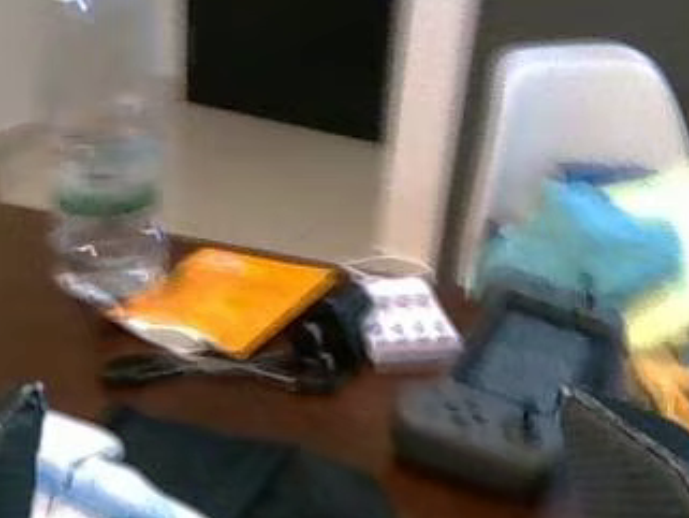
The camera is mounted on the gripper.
nearest pick (the spot at (x=65, y=155), the spot at (x=28, y=415)) = spot at (x=28, y=415)
distance between the spot at (x=166, y=263) and the spot at (x=28, y=415) (cm) = 56.4
front-most of the spot at (x=166, y=263), the spot at (x=505, y=102) = spot at (x=166, y=263)
3D distance between the spot at (x=189, y=248) and the spot at (x=505, y=102) (cm) = 64.4
distance from camera to the spot at (x=675, y=353) (cm) = 103.3
distance from camera to the spot at (x=189, y=248) (cm) = 70.1
estimated depth of the spot at (x=612, y=405) (cm) = 10.2
d(the spot at (x=65, y=155), the spot at (x=612, y=405)) (cm) = 50.7
